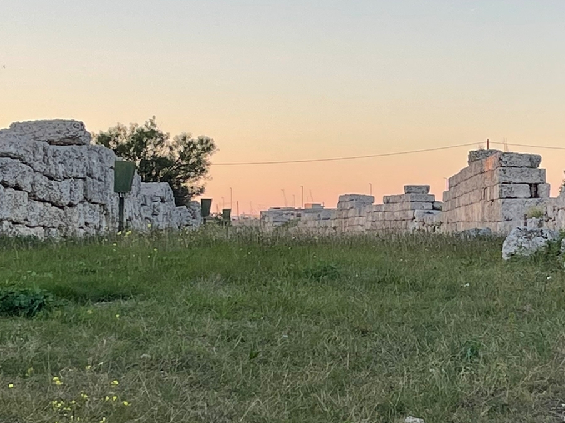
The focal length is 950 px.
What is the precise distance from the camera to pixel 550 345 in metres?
7.26

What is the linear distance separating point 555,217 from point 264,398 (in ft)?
45.6

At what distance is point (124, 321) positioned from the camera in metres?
8.23

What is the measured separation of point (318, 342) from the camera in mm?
7576

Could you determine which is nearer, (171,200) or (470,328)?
(470,328)

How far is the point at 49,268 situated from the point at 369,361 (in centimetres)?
493

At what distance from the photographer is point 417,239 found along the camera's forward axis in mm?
14869

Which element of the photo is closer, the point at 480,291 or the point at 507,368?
the point at 507,368

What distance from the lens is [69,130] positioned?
17.7m

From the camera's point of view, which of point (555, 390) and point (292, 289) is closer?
point (555, 390)

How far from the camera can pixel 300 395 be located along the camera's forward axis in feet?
20.7

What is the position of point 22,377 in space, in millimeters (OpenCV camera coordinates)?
(-1730, 1114, 6574)

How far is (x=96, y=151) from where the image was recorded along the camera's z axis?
62.1ft

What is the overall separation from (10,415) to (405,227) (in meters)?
23.6

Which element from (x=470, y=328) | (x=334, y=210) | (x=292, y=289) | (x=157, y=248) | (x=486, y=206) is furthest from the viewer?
(x=334, y=210)

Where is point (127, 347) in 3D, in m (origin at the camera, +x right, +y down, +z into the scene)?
(-1.17, 1.04, 7.39)

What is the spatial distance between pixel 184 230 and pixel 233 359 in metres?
8.28

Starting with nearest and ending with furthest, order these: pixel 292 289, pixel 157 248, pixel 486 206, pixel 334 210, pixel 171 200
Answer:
pixel 292 289 < pixel 157 248 < pixel 486 206 < pixel 171 200 < pixel 334 210

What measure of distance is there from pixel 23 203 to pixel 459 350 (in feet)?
33.8

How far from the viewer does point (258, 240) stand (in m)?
13.6

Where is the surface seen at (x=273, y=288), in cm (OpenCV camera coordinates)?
(-8, 79, 975)

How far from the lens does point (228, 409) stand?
6.01 m

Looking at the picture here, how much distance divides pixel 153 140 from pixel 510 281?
97.8ft
